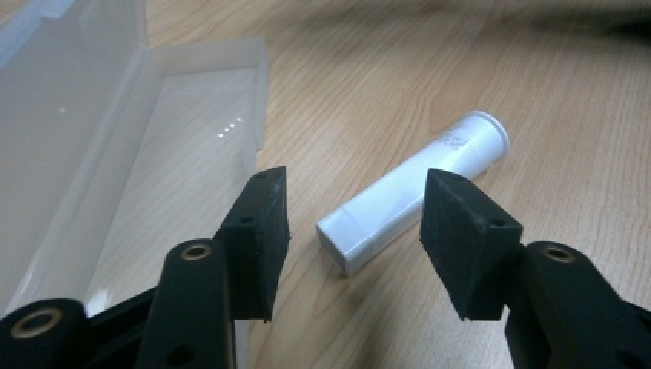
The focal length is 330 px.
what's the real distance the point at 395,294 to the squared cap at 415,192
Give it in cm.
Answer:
4.0 cm
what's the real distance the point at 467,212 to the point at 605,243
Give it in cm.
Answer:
10.3 cm
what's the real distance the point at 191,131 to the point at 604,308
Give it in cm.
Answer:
18.6 cm
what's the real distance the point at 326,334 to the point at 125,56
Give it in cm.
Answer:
16.8 cm
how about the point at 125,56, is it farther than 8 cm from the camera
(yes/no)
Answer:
yes
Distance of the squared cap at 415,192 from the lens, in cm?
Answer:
13.3 cm
